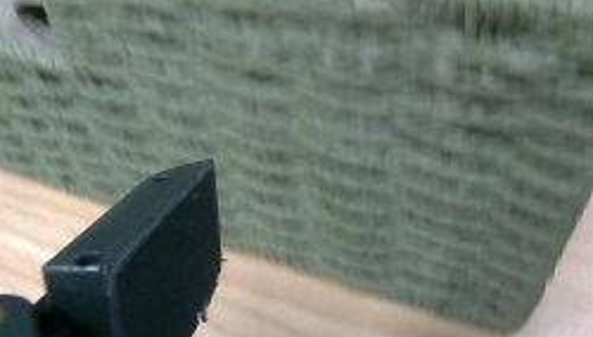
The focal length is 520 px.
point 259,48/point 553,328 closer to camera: point 259,48
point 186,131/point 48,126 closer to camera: point 186,131
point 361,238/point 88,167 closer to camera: point 361,238
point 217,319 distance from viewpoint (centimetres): 18.5
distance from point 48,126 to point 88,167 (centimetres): 1.9
